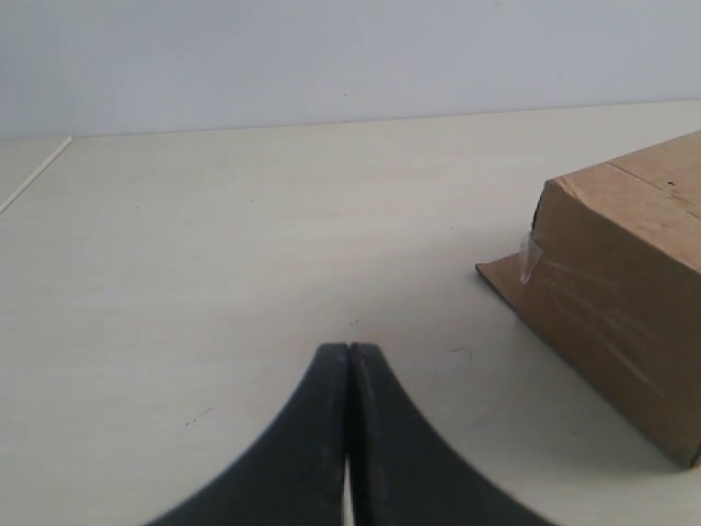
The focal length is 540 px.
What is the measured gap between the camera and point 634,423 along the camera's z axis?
0.295m

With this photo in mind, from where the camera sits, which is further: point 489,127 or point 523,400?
point 489,127

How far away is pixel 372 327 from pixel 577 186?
15.9 cm

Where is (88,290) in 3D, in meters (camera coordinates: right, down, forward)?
(-0.206, 0.042, 0.431)

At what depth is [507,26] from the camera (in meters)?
0.613

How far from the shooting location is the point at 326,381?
3.77 inches

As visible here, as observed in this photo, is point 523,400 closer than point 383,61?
Yes

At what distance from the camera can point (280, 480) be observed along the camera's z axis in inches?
2.64

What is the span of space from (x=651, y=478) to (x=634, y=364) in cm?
5.6

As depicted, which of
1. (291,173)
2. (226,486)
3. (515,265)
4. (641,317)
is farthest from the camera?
(291,173)

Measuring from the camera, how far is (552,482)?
27.3 centimetres

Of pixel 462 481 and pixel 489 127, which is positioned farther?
pixel 489 127

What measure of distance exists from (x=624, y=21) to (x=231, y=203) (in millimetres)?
480

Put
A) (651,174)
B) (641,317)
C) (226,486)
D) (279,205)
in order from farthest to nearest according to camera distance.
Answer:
1. (279,205)
2. (651,174)
3. (641,317)
4. (226,486)

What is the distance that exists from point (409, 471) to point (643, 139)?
609 mm

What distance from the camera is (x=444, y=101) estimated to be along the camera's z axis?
0.670m

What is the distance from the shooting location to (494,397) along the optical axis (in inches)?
12.50

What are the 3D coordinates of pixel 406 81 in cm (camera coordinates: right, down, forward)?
(7.1, -18.9, 65.2)

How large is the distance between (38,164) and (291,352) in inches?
17.62

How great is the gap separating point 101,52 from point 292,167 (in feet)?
0.867

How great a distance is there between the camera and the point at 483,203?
1.629 feet

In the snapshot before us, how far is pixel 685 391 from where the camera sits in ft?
0.852

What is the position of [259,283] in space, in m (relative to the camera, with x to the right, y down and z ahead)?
(-0.070, 0.035, 0.421)
